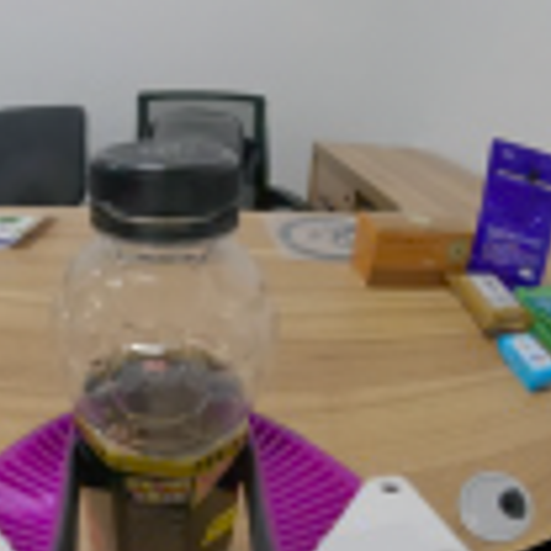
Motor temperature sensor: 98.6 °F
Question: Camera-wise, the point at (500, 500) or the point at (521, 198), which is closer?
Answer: the point at (500, 500)

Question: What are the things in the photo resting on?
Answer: They are on a light wood-grain table.

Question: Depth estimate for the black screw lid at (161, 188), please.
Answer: 90 millimeters

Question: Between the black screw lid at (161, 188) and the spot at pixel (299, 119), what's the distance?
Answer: 1867 millimeters

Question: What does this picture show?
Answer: A clear bottle with a black lid and some dark contents is close to the camera between purple gripper parts, with various small packages and office chairs around a table behind it.

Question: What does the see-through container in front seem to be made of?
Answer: Clear plastic or glass

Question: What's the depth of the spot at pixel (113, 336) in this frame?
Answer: 95 millimeters

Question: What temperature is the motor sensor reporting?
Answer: 98.6 °F

